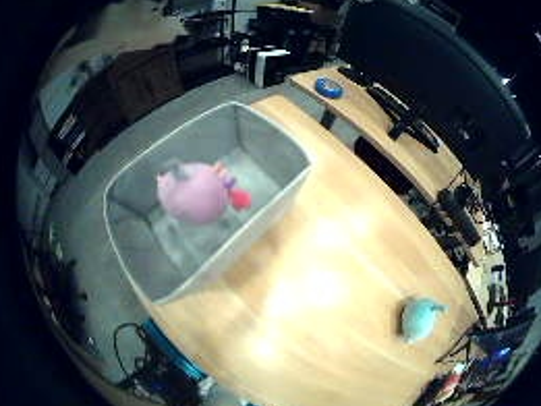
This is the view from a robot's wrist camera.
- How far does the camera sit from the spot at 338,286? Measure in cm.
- 32.8 centimeters.
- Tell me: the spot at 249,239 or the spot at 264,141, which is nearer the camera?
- The spot at 249,239.
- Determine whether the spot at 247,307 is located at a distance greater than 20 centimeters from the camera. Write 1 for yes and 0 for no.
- 1
